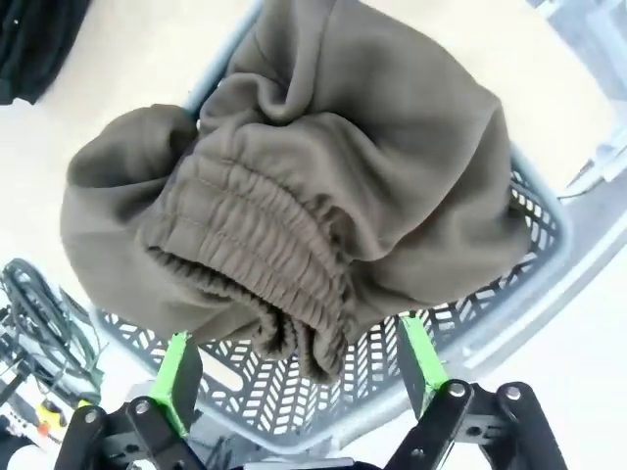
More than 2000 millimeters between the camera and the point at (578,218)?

Nope.

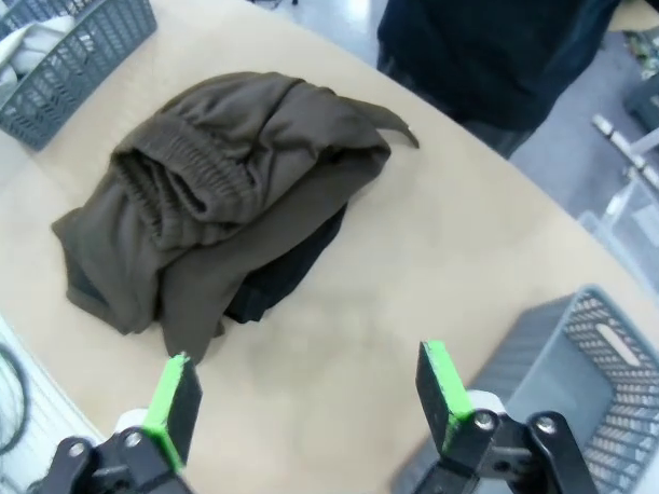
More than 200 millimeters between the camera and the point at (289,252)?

Yep.

